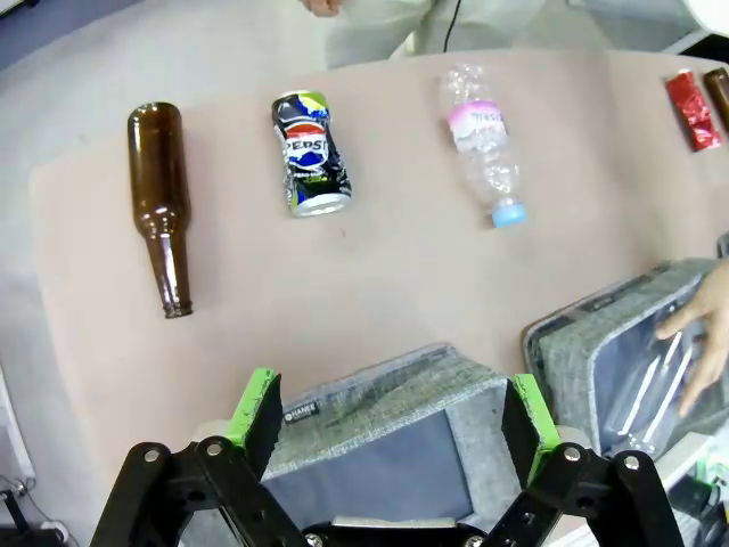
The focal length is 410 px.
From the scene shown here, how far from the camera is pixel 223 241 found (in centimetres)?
37.7

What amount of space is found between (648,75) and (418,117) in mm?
533

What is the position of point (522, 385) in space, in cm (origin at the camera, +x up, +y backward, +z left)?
(-3.5, -12.5, -5.2)

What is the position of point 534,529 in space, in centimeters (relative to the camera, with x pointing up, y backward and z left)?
(-5.3, -7.1, -3.6)

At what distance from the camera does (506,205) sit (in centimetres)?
44.1

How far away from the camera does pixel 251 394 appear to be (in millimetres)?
122

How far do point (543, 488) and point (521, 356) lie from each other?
390mm

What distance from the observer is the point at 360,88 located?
0.42 metres

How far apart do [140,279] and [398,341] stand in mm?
261

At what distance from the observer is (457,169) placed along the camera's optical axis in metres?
0.45

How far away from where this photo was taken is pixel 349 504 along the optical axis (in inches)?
14.83

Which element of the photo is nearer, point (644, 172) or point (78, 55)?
point (644, 172)

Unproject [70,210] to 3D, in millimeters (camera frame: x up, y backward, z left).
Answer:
(70, -339, 297)

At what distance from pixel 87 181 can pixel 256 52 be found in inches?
41.25

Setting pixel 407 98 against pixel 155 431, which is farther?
pixel 407 98

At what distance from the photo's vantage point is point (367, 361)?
401mm

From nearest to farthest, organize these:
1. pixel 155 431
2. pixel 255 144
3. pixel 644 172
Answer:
pixel 155 431 → pixel 255 144 → pixel 644 172

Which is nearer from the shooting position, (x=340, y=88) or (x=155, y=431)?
(x=155, y=431)

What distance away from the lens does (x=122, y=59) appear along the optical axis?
107.7cm

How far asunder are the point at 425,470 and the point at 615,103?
0.60m

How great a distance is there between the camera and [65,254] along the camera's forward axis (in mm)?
335

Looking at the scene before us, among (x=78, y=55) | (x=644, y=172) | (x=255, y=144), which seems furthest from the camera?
(x=78, y=55)

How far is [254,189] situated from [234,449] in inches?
12.91
